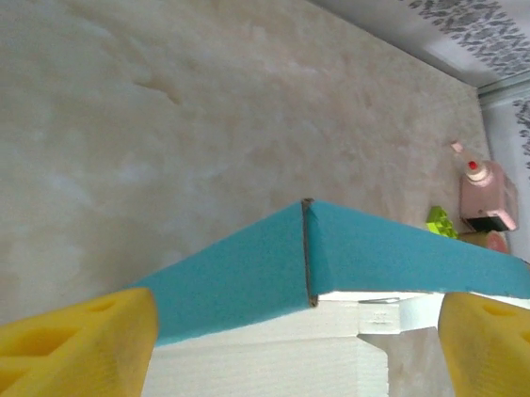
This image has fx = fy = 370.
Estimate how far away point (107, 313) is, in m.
0.076
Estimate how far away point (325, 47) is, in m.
0.345
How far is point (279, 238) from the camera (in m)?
0.109
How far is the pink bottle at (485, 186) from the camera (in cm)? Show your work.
Actual span ≈ 6.6 cm
Opposite edges: (460, 189), (512, 183)
Span in pixels = sqrt((512 - 460)^2 + (189 - 183)^2) = 52 px
Depth = focal length * actual span / span in pixels = 370 * 6.6 / 52 = 47.0 cm
